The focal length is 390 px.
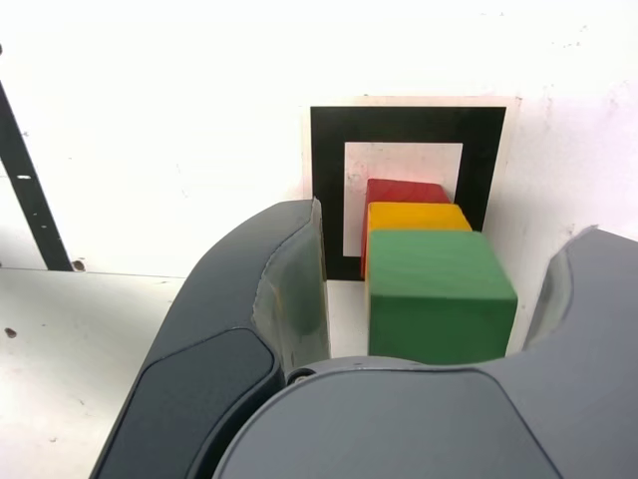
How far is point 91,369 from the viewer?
0.316 m

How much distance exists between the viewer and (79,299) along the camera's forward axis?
0.281 metres

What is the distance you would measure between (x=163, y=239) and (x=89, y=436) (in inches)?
9.67

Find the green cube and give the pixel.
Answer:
(439,296)

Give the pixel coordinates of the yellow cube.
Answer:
[414,216]

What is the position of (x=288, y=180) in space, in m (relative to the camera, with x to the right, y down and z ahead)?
(-0.015, -0.034, 0.221)

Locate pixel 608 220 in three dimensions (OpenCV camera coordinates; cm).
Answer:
(16.1, -1.1, 21.2)

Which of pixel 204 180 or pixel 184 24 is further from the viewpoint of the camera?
pixel 204 180

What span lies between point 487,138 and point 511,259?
7.7 centimetres

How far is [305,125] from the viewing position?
0.674 ft

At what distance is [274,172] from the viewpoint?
219 millimetres

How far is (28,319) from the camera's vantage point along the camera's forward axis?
0.297 m

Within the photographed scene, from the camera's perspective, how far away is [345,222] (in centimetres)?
22.9

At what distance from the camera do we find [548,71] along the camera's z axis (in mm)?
182

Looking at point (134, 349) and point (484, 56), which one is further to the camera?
point (134, 349)

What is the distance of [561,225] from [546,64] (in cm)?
8.7

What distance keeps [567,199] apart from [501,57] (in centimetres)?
8.5

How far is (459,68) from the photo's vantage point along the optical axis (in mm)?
185
